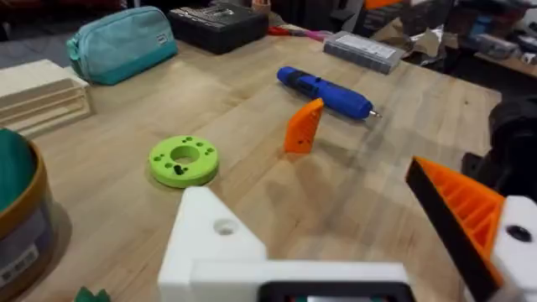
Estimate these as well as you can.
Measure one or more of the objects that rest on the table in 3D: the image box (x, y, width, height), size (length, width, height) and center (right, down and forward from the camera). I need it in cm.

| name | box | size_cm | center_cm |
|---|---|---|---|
| green round disc | [149, 136, 70, 52] | [8.3, 8.0, 2.7] | [-10.9, 1.5, 39.5] |

